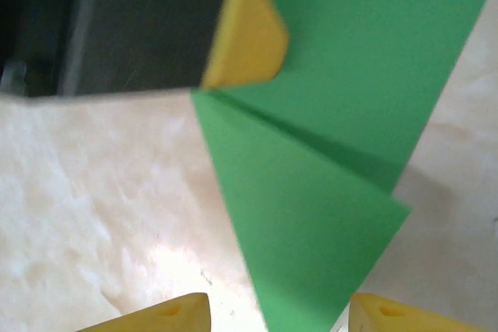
range to the green paper located at <315, 226> from gripper tips: 62 millimeters
